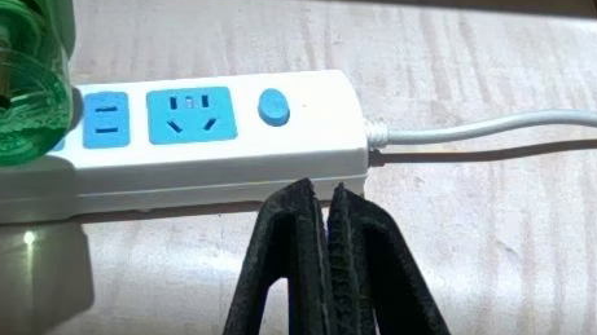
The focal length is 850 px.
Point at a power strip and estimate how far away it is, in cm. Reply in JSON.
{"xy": [188, 141], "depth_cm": 31.0}
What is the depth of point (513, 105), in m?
0.372
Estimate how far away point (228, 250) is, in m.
0.309
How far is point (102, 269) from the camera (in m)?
0.311
